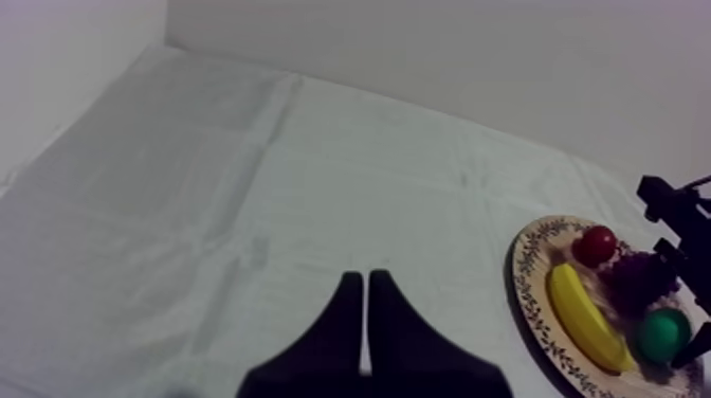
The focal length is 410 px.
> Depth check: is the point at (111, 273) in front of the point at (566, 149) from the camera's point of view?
Yep.
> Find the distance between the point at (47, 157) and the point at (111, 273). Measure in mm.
199 millimeters.
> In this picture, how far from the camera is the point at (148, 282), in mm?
302 millimeters.
